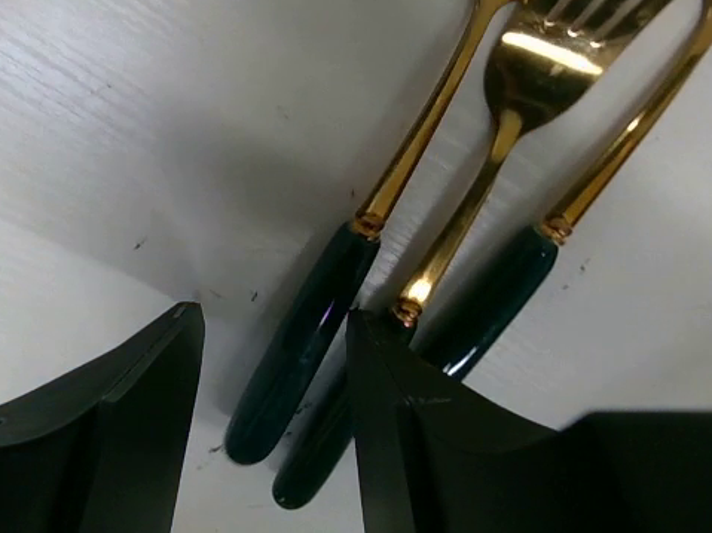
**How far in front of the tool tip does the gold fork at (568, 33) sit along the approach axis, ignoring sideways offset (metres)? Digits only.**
0.023

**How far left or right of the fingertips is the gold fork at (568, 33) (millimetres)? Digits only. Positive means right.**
59

